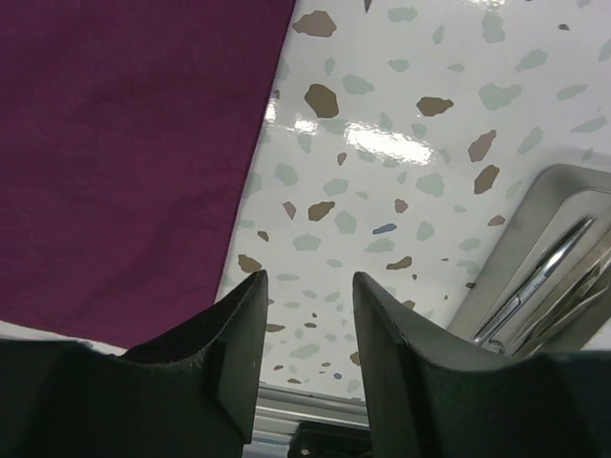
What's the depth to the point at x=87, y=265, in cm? around 27.2 cm
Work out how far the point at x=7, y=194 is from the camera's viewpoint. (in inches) around 9.4 in
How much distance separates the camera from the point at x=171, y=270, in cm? around 27.2 cm
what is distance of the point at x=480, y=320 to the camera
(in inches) around 10.4 in
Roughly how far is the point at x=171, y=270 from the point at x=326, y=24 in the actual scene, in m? around 0.191 m
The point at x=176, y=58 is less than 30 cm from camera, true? yep
